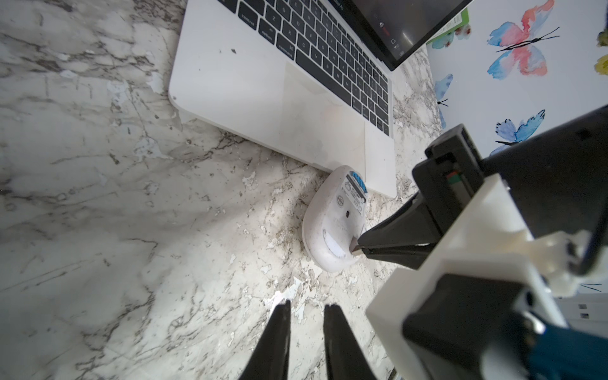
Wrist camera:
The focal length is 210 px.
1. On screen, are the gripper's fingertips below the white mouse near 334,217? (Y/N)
Y.
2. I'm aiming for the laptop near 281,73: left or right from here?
left
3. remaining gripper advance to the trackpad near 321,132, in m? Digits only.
0.175
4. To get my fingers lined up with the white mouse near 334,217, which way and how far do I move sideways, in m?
right by 0.024
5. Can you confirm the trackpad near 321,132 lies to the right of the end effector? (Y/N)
Y.
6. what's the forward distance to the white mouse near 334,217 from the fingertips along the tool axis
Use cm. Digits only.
9.7
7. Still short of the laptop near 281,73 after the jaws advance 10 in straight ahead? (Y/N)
N.
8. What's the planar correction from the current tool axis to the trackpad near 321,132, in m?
right by 0.017, then up by 0.038
